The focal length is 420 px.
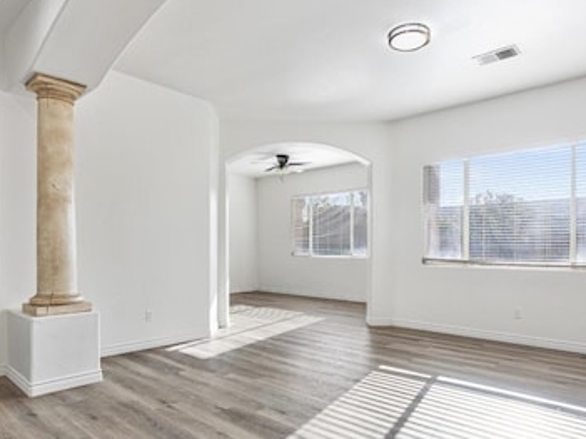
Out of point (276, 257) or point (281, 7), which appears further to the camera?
point (276, 257)

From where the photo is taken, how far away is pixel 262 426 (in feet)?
8.35

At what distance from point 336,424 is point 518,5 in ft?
10.4

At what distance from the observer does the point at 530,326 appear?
4.53 meters

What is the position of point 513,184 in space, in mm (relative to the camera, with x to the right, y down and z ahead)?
(2619, -394, 4905)

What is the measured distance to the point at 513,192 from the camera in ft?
16.1

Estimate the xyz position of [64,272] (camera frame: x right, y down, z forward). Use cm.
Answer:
(-185, 45, 349)

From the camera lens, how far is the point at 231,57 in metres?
4.01

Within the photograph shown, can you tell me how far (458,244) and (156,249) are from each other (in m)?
3.68

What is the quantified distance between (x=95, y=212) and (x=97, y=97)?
1114 millimetres

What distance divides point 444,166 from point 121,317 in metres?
4.30

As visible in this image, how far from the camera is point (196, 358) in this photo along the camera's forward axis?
4.12m

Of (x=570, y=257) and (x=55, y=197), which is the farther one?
(x=570, y=257)

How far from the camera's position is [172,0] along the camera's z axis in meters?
3.13

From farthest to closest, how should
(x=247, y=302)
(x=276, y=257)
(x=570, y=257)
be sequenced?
(x=276, y=257) > (x=247, y=302) > (x=570, y=257)

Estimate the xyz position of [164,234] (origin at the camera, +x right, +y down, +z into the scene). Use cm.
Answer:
(-139, 19, 467)

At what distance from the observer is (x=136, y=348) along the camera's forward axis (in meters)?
4.38

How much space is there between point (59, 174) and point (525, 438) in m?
3.84

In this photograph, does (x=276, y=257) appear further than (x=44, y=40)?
Yes

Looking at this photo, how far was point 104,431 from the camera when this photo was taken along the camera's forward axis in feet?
8.23

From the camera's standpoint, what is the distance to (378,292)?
5863 mm

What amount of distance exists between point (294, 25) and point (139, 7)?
1188 mm

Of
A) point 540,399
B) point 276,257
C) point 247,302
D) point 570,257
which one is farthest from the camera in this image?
point 276,257
